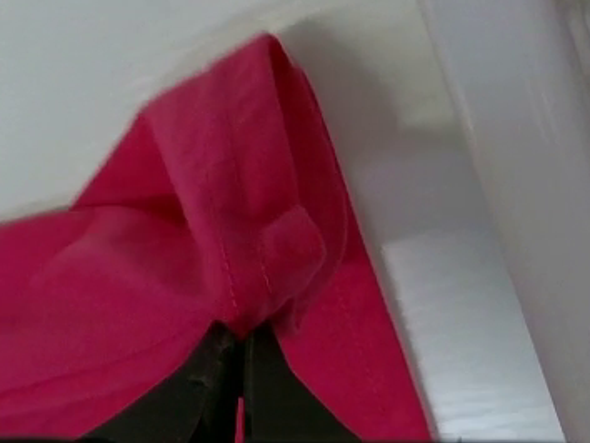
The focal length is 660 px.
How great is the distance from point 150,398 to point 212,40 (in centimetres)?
13.5

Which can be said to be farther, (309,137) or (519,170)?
(309,137)

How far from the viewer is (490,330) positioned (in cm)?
19.4

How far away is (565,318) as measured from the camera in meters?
0.089

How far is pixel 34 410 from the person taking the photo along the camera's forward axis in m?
0.241

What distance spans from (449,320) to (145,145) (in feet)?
0.358

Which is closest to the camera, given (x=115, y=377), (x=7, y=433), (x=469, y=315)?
(x=469, y=315)

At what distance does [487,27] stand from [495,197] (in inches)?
0.86

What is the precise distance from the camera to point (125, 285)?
20.8 cm

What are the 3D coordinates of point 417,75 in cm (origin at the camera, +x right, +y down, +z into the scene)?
(3.4, -4.0, 18.4)

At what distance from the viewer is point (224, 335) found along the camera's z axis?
0.125m

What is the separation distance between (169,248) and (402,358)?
0.080 m

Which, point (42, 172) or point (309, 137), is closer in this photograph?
point (309, 137)

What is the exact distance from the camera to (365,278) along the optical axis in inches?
7.87

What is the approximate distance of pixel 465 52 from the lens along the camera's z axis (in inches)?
3.31

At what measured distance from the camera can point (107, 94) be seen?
0.712ft

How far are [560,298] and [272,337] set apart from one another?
55 millimetres

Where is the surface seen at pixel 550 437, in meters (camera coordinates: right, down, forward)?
(0.077, 0.065, 0.196)

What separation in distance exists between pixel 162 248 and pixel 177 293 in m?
0.017

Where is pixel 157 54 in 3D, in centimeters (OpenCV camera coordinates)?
(-4.4, -5.3, 20.8)

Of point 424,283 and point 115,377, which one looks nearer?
point 424,283

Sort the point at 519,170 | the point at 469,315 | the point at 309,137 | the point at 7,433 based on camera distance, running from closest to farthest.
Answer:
the point at 519,170, the point at 309,137, the point at 469,315, the point at 7,433

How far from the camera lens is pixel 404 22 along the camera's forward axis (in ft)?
0.597
